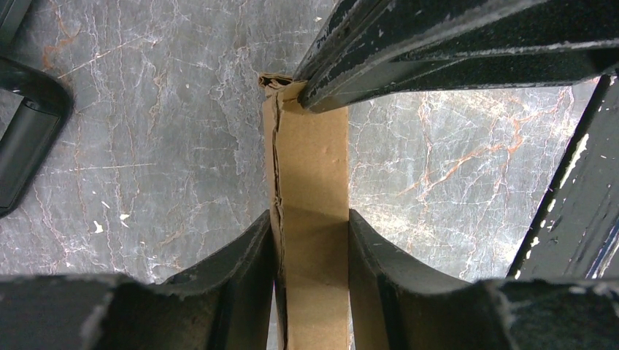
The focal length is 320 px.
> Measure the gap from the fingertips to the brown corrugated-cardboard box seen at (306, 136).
Around 4.9 cm to the brown corrugated-cardboard box seen at (306, 136).
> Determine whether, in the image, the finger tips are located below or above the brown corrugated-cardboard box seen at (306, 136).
The finger tips appear below the brown corrugated-cardboard box seen at (306, 136) in the image.
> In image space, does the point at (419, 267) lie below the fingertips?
Yes.
